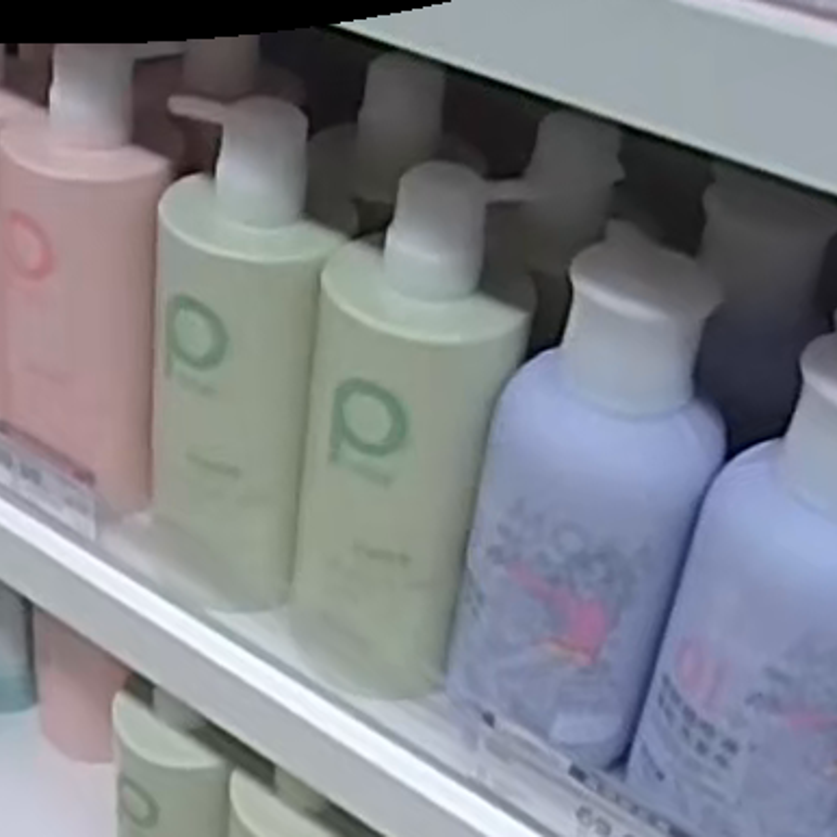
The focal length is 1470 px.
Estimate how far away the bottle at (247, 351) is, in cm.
59.7
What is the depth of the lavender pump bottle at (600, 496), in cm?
52.2
